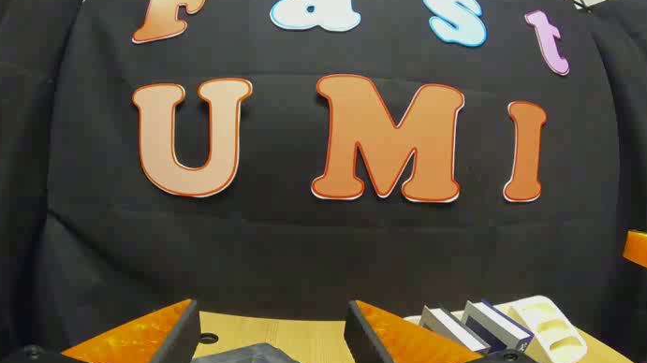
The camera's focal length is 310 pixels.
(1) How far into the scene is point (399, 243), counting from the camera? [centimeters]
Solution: The depth is 70 cm.
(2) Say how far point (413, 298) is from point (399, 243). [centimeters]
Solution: It comes to 19 cm.
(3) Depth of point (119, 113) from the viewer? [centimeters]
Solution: Its depth is about 64 cm.
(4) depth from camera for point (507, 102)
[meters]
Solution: It's 0.60 m away.
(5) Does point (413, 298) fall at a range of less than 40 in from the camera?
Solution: yes
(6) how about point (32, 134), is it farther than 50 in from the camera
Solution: no
